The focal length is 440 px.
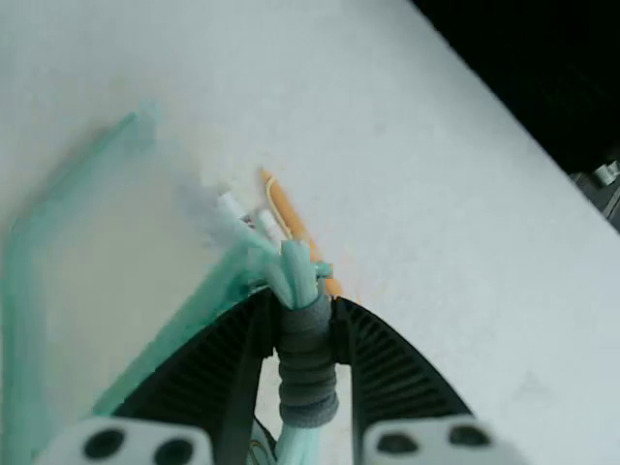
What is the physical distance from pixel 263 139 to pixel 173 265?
119mm

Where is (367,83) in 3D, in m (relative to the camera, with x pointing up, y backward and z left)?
(0.129, -0.379, -0.041)

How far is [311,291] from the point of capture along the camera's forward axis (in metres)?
0.130

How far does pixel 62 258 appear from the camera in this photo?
0.970 feet

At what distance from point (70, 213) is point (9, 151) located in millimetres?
59

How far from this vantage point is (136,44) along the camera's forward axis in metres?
0.334

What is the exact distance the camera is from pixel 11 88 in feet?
1.005

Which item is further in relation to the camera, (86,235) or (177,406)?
(86,235)

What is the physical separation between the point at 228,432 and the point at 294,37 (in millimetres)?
350

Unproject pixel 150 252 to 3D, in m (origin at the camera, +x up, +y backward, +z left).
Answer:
(-0.014, -0.311, 0.120)

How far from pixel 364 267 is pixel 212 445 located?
11.02 inches

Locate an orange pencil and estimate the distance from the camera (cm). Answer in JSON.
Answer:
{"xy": [290, 218], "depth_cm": 34.0}

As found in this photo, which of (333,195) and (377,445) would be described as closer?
(377,445)

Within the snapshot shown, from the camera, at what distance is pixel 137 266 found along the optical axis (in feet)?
1.007

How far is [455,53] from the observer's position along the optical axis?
1.365 ft

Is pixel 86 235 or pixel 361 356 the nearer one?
pixel 361 356

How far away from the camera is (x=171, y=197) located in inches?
12.64

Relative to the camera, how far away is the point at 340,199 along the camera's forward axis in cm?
35.5
